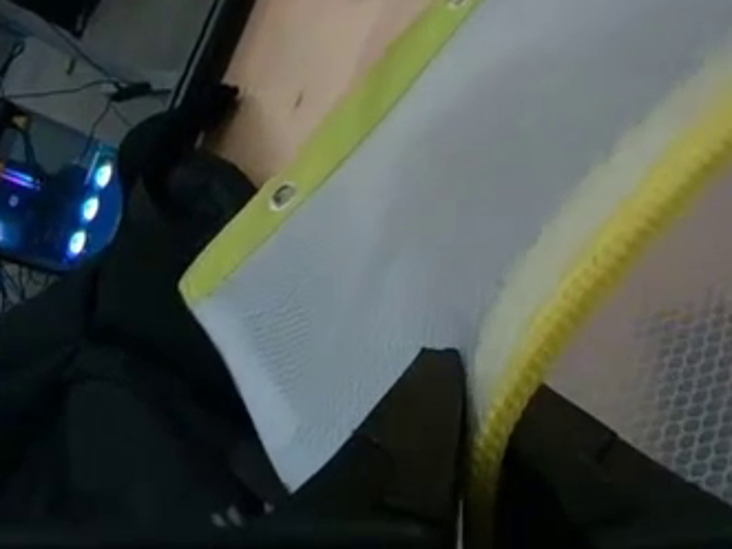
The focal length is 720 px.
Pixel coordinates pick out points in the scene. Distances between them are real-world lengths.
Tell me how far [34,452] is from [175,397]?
0.308ft

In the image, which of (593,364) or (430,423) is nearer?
(430,423)

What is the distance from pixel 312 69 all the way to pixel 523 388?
1.073 feet

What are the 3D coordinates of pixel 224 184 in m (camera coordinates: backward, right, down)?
(-0.367, -0.072, -0.046)

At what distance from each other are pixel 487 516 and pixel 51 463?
0.28 metres

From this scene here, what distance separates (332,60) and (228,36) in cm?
10.9

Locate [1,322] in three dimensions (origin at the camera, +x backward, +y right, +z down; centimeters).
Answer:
(-35.3, -17.7, 2.3)

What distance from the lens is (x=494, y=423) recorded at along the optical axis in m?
0.08

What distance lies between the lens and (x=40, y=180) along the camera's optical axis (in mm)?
2310

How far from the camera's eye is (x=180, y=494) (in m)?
0.25

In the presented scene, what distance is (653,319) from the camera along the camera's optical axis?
21.4 centimetres

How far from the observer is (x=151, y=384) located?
28.2 centimetres

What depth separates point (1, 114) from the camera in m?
2.23

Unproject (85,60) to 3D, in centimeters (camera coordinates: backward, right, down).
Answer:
(-265.6, -104.1, -79.3)

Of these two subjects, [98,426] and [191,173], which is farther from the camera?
[191,173]

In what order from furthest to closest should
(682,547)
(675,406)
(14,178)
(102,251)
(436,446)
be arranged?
(14,178) > (102,251) > (675,406) > (436,446) > (682,547)

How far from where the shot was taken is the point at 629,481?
0.211 ft

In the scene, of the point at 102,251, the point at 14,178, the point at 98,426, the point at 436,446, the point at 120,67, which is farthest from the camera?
the point at 120,67

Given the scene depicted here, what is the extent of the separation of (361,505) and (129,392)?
0.24 m

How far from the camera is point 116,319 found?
316mm

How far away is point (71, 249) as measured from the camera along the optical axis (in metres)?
2.38

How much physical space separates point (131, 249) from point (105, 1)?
347.3cm

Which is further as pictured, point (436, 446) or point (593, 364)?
point (593, 364)
